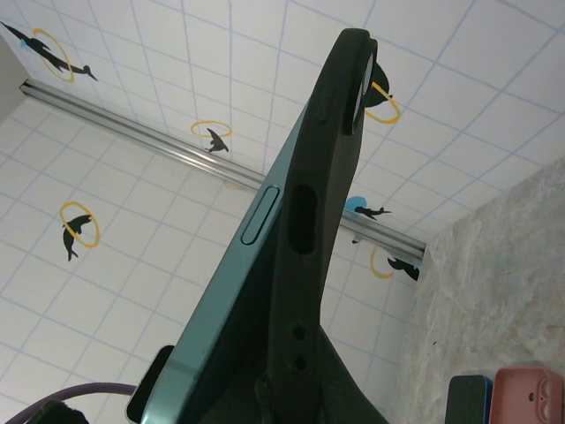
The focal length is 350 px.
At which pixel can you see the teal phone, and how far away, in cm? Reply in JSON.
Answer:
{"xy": [225, 300], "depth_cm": 7.6}

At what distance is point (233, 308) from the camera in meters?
0.07

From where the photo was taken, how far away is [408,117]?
47.1 centimetres

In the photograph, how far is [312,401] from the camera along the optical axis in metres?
0.06

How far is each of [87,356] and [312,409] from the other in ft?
2.26

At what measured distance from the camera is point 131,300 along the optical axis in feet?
2.14

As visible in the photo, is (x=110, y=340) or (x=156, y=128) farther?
(x=156, y=128)

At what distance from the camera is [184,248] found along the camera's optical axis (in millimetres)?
704

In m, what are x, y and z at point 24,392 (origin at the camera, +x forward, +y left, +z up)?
(0.576, 0.440, -0.303)

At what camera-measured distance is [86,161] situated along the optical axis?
0.74 meters

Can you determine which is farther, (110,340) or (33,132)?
(33,132)

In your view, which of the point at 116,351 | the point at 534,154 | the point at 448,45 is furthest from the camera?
the point at 116,351

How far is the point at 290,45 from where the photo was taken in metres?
0.44

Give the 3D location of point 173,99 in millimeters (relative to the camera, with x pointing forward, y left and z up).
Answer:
(639, 209, 210)

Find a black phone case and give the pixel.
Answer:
(331, 177)

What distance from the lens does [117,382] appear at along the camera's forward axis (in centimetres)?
59.9

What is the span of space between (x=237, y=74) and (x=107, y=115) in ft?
1.32

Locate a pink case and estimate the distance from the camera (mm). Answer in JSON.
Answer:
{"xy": [529, 397], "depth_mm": 310}

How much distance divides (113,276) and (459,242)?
24.89 inches

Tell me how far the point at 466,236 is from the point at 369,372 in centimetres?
31.6
